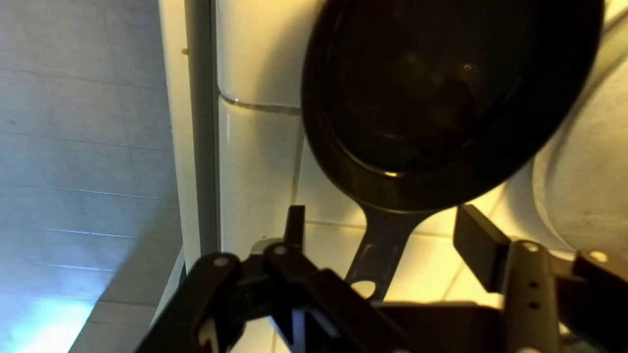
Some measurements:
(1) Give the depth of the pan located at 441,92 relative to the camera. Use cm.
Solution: 14.7 centimetres
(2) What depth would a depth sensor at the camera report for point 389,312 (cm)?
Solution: 9.1 centimetres
